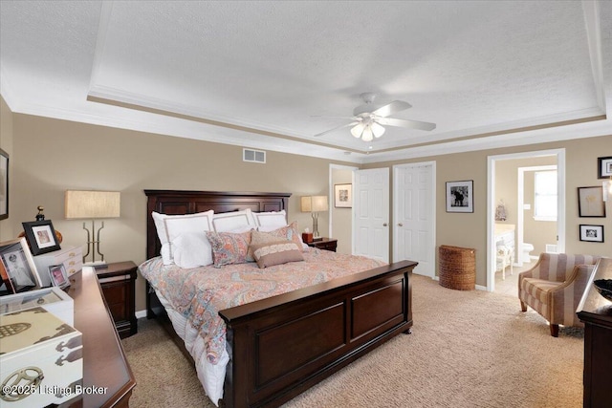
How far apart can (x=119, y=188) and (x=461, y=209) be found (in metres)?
5.08

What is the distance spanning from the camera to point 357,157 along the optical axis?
6.04 meters

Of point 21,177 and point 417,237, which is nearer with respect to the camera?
point 21,177

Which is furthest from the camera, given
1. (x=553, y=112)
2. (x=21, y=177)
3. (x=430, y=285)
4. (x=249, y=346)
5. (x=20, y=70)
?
(x=430, y=285)

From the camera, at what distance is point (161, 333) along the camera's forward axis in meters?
3.11

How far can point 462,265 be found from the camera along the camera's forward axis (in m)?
4.61

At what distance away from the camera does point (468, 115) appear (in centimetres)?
370

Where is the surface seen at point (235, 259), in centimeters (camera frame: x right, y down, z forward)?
(-75, 59, 307)

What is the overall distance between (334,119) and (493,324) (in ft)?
10.4

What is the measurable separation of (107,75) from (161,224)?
1542 millimetres

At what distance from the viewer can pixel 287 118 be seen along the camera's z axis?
12.8ft

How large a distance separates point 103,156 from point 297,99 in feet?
7.45

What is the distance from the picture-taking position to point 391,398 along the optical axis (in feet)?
6.93

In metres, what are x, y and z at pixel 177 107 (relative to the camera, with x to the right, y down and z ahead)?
(-1.49, -1.12, 3.35)

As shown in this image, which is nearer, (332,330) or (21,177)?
(332,330)

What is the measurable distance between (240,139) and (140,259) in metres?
2.09

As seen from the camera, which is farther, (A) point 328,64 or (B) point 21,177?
(B) point 21,177

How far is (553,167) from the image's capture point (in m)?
6.10

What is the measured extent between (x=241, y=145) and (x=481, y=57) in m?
3.22

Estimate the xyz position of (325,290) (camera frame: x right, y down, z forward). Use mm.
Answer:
(150, 665, 2211)

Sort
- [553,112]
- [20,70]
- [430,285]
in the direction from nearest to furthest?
[20,70]
[553,112]
[430,285]

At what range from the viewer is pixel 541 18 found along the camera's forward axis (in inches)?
71.0

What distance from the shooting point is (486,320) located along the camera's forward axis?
3496mm
